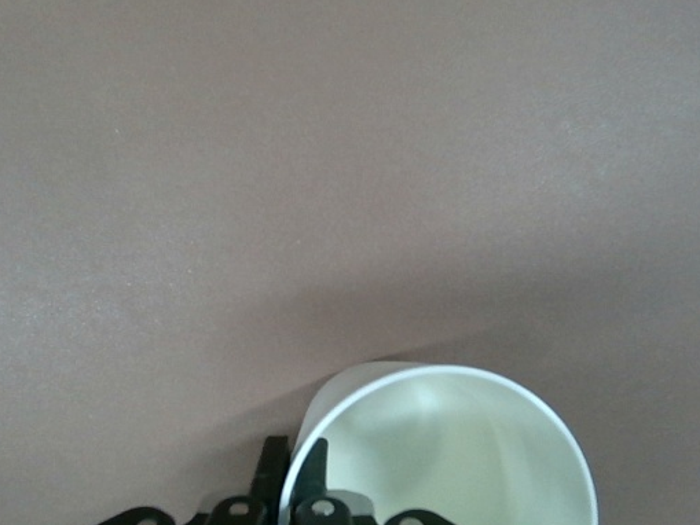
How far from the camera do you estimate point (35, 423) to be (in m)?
0.192

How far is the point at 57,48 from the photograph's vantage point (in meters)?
0.204

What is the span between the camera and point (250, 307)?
8.06 inches

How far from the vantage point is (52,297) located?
19.7 cm

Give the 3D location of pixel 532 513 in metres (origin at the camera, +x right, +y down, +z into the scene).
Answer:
(0.056, 0.077, 0.161)

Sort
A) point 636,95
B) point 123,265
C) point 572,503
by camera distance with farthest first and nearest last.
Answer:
point 636,95, point 123,265, point 572,503

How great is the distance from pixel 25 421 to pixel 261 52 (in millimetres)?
169

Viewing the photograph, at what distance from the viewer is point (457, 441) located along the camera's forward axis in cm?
19.9

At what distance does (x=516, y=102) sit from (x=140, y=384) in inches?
7.36

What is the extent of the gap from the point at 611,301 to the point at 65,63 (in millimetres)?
237

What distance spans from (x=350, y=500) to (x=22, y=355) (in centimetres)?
14.0

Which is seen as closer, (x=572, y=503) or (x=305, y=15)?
(x=572, y=503)

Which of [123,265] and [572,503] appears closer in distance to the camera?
[572,503]

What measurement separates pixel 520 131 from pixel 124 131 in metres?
0.158

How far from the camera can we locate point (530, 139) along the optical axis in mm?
223

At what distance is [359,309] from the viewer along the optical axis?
8.24 inches

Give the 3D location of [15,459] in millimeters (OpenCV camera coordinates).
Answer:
(-125, 74, 190)

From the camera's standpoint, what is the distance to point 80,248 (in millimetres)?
199

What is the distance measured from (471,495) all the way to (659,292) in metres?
0.116

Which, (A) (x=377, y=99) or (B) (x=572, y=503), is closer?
(B) (x=572, y=503)

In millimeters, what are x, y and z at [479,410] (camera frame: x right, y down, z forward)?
(46, 53, 191)

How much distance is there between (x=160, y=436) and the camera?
7.75 inches

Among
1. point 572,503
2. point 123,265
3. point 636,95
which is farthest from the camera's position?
point 636,95
